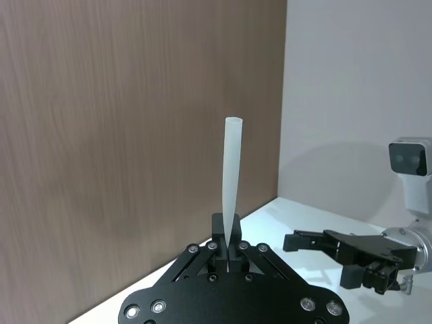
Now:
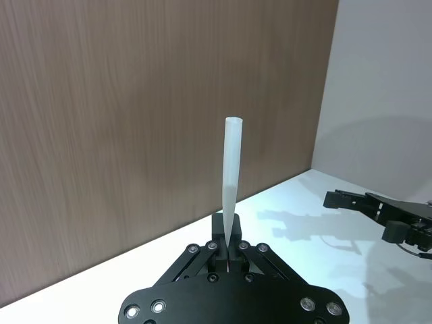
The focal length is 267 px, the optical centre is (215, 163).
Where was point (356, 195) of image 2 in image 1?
[315, 234]
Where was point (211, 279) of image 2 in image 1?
on the gripper
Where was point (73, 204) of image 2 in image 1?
[17, 269]
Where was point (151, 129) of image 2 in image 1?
[106, 177]
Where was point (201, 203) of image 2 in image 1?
[167, 247]
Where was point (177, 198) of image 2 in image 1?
[140, 245]
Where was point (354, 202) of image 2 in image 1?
[313, 242]
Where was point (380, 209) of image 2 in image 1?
[338, 247]
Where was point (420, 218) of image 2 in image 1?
[375, 257]
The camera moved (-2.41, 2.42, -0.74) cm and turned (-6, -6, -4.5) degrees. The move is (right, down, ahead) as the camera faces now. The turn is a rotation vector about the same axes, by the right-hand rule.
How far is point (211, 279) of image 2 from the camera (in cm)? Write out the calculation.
Same point in image 1: it moves with the camera, so can't triangulate
Depth ≈ 13.9 cm
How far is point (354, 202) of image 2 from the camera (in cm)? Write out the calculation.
Same point in image 1: (313, 242)
Lens distortion: small
Without the rotation = (313, 242) rotated by (6, 6, 4.5) degrees = (337, 224)
Shift in y = 224 - 202 = 22 px
Pixels from centre = 224 - 163 = 61 px
Depth = (focal length * move down - pixels from centre * move ahead) / shift = (267 * 2.42 - 61 * (-0.74)) / 22 = (646.14 - (-45.14)) / 22 = 691.28 / 22 = 31.4 cm
